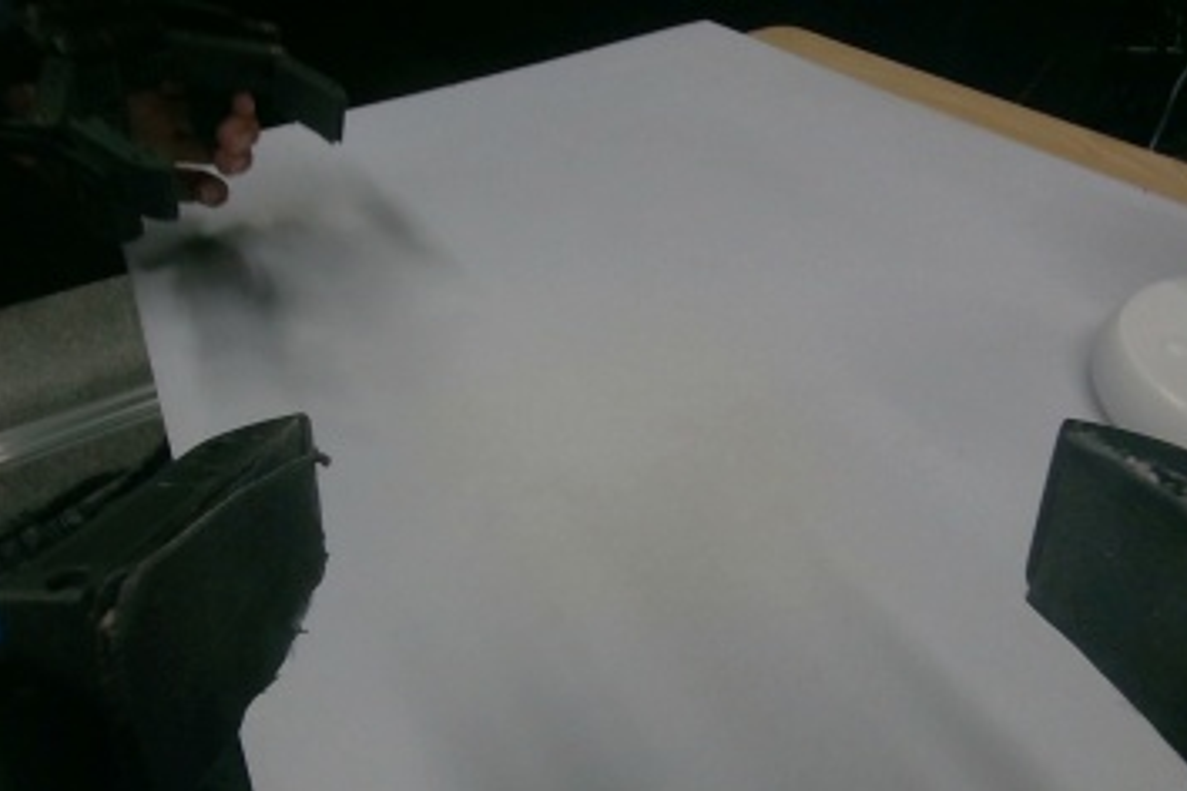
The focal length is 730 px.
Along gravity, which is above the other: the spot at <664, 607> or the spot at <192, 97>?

The spot at <192, 97>.

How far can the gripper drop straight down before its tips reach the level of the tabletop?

Roughly 12.3 centimetres.

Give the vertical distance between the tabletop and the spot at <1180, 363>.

Roughly 2.9 centimetres.

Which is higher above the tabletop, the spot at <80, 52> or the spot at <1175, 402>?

The spot at <80, 52>.

